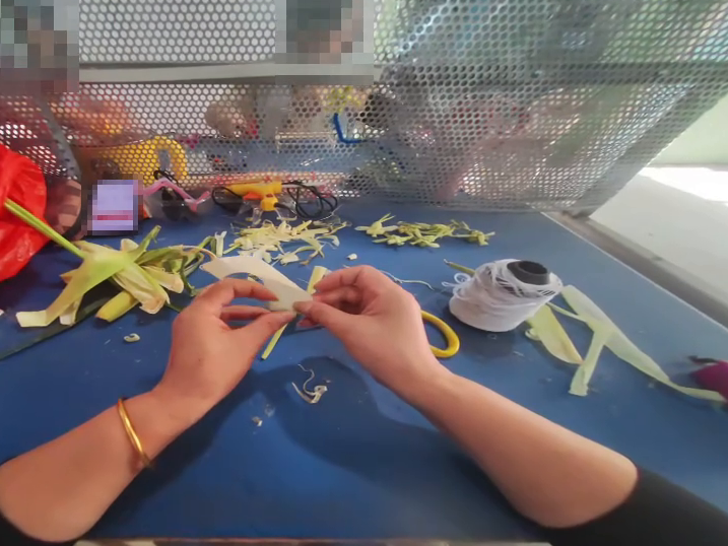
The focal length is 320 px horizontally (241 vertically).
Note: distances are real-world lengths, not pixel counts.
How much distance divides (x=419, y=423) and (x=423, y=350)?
11.4 centimetres

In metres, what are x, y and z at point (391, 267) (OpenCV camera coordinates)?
(0.034, -0.009, 0.501)

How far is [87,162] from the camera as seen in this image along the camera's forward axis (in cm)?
45.8

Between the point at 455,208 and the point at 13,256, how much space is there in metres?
0.71

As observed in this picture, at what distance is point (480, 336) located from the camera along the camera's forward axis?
412 millimetres

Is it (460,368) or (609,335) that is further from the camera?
(609,335)

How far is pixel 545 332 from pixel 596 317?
0.313 ft

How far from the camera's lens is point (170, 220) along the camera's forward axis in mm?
483

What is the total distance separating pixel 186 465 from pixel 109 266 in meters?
0.29

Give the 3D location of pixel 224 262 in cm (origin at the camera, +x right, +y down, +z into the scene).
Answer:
(-9.6, -1.2, 21.2)

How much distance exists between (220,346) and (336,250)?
33.0cm

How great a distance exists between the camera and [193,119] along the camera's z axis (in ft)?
2.96

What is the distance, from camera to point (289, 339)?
336 millimetres

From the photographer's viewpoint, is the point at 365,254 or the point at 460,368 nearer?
the point at 460,368

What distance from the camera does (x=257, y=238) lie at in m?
0.48

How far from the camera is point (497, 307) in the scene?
376 mm

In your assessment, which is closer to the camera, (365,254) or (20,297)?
(20,297)

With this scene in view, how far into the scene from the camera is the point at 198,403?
0.18 metres

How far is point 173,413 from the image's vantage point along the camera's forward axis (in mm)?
165

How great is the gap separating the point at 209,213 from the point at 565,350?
0.53 metres

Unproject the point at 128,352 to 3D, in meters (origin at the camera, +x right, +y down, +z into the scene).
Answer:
(-0.235, 0.107, 0.268)
